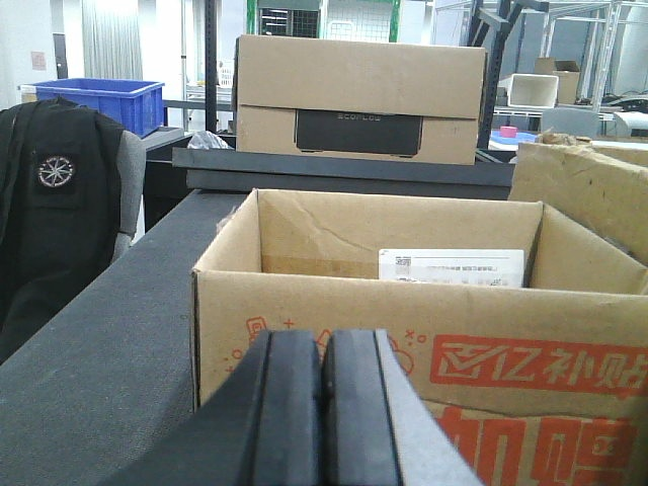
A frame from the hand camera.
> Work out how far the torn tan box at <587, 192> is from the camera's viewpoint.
34.0 centimetres
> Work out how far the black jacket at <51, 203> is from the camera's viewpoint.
105.7 centimetres
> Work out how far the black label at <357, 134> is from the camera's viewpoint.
97.8 centimetres
